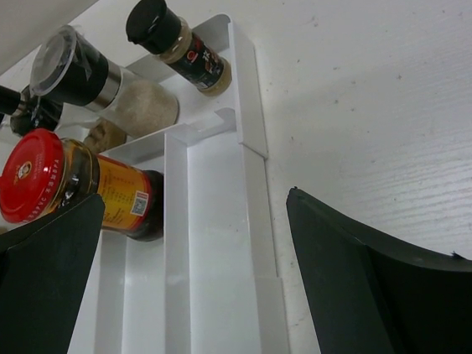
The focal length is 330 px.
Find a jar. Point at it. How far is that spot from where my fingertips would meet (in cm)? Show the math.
Where the fingertips would meet: pixel (194, 198), depth ≈ 14.9 cm
Jar: pixel (49, 173), depth ≈ 20.4 cm
Ahead = object depth − fingertip depth = 20.4 − 14.9 = 5.5 cm
Right of the fingertips ≈ -9.2 cm
Down from the fingertips ≈ -0.8 cm
Distance = √(ahead² + right² + down²) = √(5.5² + (-9.2)² + (-0.8)²) = 10.7 cm
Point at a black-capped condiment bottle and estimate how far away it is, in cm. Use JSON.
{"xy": [154, 27], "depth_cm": 24.6}
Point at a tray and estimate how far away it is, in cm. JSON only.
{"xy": [199, 290], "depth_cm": 27.0}
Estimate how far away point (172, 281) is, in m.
0.260
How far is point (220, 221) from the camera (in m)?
0.278
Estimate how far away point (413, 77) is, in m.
0.228
